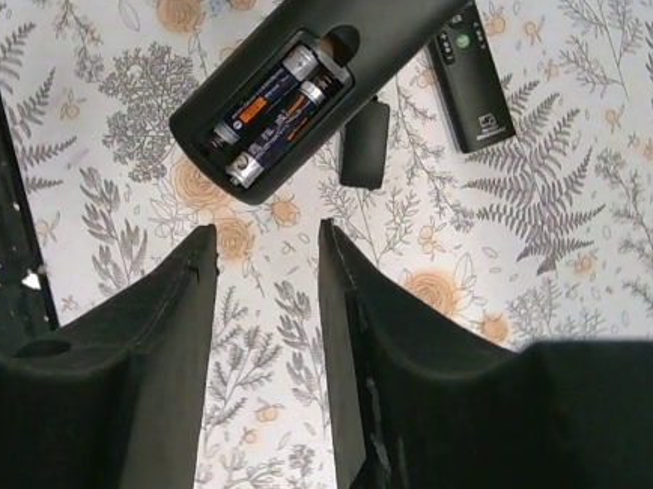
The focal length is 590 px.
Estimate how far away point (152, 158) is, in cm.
36.7
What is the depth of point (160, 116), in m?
0.366
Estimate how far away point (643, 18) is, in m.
0.418
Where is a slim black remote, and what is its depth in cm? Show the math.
Position in the image: (464, 66)
Opposite edges: (439, 87), (495, 70)
Size in the image = √((495 - 439)² + (87 - 70)²) = 59 px
Real size ≈ 3.9 cm
Depth = focal length × real size / size in the image = 590 × 3.9 / 59 = 39.0 cm
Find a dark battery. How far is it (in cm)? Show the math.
Position in the image: (313, 94)
Opposite edges: (236, 183), (331, 75)
Size in the image = √((331 - 236)² + (183 - 75)²) = 144 px
Real size ≈ 5.0 cm
Depth = focal length × real size / size in the image = 590 × 5.0 / 144 = 20.5 cm
